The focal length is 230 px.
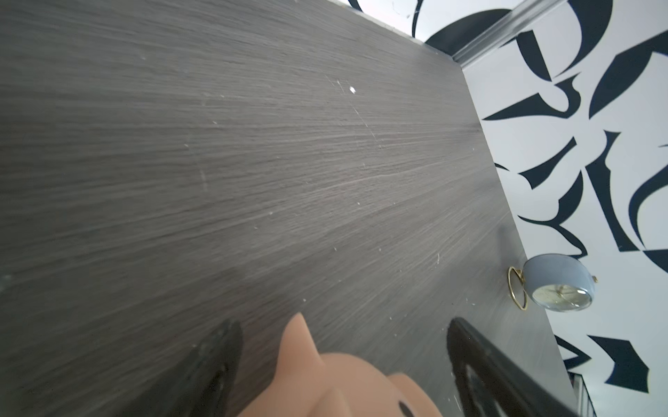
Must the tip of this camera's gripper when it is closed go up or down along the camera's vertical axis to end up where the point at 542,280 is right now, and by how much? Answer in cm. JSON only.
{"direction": "down", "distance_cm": 7.0}

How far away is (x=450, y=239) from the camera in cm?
32.1

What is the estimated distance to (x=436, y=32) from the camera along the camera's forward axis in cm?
46.0

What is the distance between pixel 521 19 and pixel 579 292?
19.73 inches

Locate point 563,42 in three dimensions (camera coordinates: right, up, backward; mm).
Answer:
(447, 296, -466)

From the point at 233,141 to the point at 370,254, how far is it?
0.479 ft

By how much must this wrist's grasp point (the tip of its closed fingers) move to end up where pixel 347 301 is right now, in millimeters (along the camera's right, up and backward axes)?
(6, -26, -95)

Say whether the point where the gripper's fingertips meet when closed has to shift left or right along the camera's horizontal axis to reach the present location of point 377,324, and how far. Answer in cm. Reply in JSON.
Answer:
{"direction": "right", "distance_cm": 3.2}

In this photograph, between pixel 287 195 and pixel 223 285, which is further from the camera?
pixel 287 195

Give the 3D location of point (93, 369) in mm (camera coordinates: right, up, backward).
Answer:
(-106, -68, -100)

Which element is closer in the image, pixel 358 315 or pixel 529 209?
pixel 358 315

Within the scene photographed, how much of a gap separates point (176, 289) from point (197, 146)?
0.080 m

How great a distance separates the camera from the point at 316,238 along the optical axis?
0.609 ft

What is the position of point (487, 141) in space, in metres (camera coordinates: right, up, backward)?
(0.341, 0.128, -0.542)

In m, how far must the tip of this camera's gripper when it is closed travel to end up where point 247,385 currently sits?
0.081

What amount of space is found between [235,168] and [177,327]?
0.303 feet

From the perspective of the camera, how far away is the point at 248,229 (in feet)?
0.509

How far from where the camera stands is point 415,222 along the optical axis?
10.98 inches

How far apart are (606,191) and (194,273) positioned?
68.8 cm

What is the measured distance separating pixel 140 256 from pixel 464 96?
23.74 inches

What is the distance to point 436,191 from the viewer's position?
0.331 meters

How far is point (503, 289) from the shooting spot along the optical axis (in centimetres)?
38.9

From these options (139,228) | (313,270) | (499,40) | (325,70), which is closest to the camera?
(139,228)

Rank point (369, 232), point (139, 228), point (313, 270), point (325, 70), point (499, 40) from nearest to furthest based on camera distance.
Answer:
1. point (139, 228)
2. point (313, 270)
3. point (369, 232)
4. point (325, 70)
5. point (499, 40)

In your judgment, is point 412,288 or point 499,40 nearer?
point 412,288

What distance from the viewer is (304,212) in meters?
0.185

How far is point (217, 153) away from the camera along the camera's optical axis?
0.508 feet
